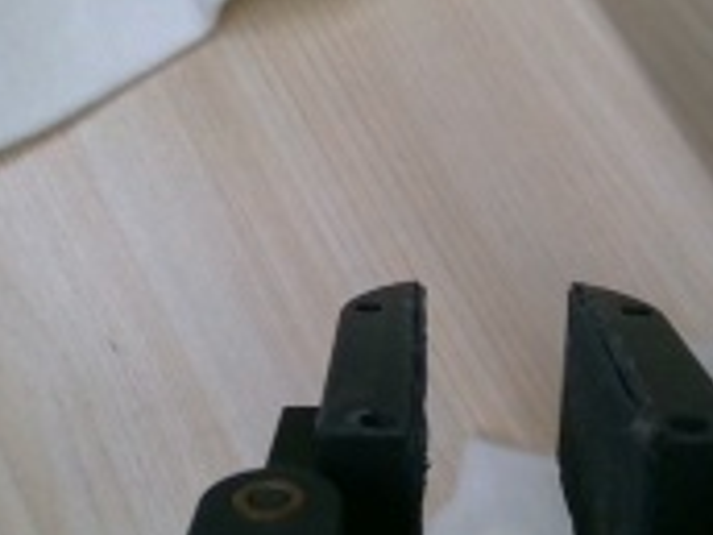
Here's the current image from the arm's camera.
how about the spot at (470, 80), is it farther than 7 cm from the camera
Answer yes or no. yes
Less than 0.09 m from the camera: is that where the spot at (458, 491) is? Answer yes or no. no
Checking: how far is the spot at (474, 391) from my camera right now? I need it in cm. 16 cm
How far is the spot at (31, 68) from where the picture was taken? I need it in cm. 18 cm
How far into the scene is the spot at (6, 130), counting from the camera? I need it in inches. 7 in
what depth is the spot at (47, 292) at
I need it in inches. 7 in
